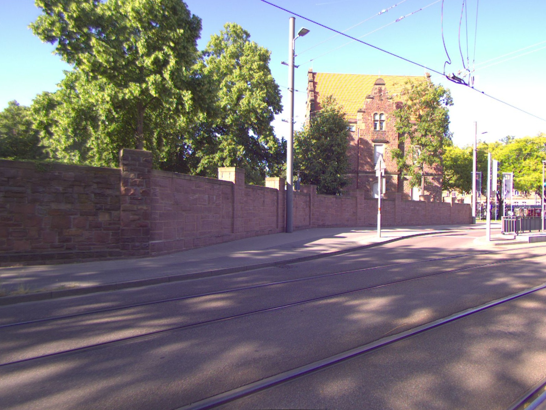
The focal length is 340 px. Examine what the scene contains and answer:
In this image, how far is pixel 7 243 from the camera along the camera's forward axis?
790cm

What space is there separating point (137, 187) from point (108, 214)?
966mm

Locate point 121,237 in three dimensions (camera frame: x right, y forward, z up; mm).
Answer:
(-3933, 8985, -824)

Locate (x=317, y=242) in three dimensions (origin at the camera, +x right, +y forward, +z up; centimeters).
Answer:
(172, 1274, -137)

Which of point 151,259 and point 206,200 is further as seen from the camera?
point 206,200

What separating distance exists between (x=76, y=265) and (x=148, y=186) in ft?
8.36

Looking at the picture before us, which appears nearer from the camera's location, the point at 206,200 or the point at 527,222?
the point at 206,200

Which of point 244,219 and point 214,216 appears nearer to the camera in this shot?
point 214,216

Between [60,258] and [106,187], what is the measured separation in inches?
75.9

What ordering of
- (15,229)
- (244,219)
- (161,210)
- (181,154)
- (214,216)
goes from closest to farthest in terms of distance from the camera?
(15,229) → (161,210) → (214,216) → (244,219) → (181,154)

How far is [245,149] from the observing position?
3349 cm

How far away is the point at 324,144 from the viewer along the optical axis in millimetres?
25540

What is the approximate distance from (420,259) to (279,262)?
4412mm

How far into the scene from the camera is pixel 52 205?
8.31 metres

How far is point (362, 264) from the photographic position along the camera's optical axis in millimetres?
8979

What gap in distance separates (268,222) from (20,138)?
213ft

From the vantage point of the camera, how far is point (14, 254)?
7847mm

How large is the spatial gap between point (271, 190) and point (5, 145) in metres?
68.9

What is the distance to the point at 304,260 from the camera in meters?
9.49

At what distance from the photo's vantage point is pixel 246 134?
33.3 meters

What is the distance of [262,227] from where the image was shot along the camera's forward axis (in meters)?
15.3

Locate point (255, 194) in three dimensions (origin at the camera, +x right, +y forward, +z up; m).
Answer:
(-0.74, 14.85, 0.42)

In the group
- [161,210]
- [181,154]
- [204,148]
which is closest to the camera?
[161,210]
